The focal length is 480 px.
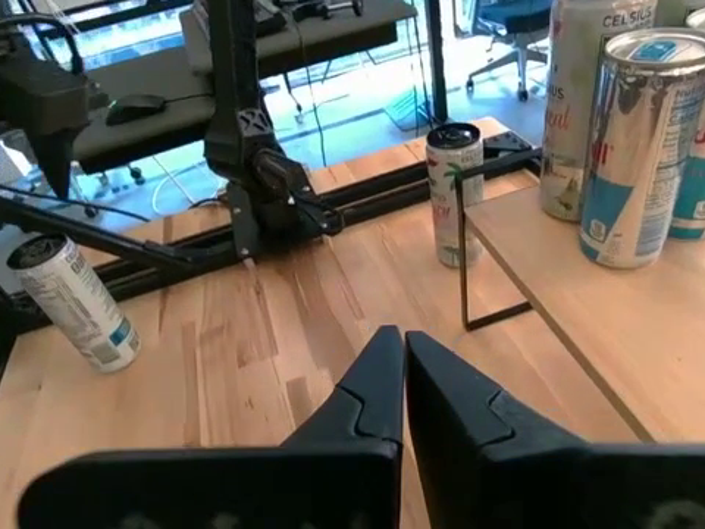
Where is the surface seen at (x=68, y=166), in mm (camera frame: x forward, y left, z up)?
(450, 265, 91)

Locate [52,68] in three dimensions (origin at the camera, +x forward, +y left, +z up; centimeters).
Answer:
(37.3, 23.3, 15.2)

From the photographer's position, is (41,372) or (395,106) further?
(395,106)

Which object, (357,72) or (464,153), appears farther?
(357,72)

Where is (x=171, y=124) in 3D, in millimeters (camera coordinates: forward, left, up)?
(930, 351, 272)

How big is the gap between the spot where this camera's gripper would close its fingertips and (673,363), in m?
0.21

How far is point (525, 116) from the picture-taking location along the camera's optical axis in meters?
2.57

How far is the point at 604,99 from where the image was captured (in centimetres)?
26.0

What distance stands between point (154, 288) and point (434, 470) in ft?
2.04

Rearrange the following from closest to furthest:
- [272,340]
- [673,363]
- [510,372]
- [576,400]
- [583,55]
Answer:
1. [673,363]
2. [583,55]
3. [576,400]
4. [510,372]
5. [272,340]

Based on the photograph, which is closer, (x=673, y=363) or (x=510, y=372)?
(x=673, y=363)

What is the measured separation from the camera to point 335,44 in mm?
928

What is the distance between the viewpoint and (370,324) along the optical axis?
20.30 inches

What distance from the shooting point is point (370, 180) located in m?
0.71

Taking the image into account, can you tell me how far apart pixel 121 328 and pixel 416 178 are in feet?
1.43

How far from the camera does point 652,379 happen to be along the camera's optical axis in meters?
0.25

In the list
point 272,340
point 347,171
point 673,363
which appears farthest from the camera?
point 347,171

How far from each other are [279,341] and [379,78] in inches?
125.14

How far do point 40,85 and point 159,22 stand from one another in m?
3.05

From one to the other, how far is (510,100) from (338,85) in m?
1.26

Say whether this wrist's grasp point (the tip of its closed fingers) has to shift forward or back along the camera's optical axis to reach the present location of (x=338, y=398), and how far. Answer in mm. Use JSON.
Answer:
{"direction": "back", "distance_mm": 38}

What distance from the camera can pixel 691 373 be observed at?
243 mm

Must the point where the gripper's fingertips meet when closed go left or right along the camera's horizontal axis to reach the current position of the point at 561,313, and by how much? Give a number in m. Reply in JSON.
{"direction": "right", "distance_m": 0.116}

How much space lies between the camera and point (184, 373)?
1.678ft

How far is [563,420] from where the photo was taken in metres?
0.39

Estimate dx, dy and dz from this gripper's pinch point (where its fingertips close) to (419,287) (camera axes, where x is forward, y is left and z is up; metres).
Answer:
(0.436, -0.063, -0.008)

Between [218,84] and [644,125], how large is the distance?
446 mm
